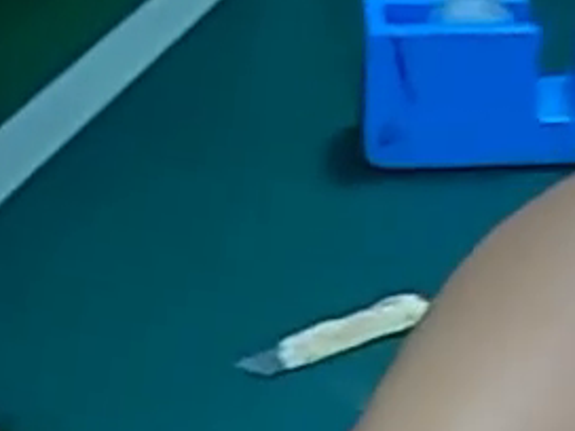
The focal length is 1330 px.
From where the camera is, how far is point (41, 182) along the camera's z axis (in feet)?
2.33

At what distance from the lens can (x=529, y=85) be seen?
67.4cm

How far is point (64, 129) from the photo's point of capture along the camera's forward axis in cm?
73.7

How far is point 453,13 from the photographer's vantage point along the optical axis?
65.8 centimetres

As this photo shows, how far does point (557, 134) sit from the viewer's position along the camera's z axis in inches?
26.68

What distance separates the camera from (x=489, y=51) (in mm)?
655

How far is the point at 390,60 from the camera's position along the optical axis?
2.143 feet

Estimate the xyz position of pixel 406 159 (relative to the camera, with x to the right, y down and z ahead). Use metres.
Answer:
(0.062, -0.029, 0.682)

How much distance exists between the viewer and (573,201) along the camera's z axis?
0.40 meters

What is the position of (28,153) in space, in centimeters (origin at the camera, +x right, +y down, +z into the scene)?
(-13.4, -3.2, 72.1)

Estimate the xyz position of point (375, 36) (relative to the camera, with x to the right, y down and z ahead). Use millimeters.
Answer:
(44, -88, 652)

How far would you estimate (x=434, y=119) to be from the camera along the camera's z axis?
66.8 centimetres
